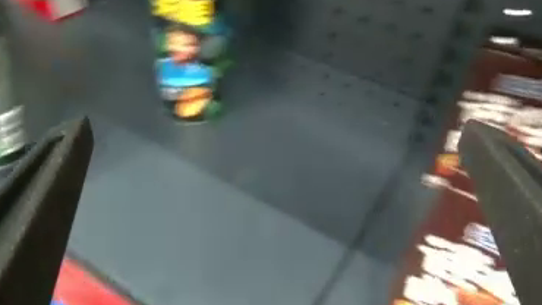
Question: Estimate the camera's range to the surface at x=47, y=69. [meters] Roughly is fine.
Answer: 0.48 meters

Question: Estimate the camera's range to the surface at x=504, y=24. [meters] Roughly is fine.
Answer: 0.37 meters

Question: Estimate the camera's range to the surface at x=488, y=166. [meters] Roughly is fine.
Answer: 0.11 meters

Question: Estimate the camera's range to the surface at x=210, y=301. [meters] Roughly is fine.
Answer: 0.34 meters

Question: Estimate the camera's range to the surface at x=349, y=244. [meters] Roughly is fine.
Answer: 0.37 meters

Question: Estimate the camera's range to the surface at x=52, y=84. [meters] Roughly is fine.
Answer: 0.46 meters

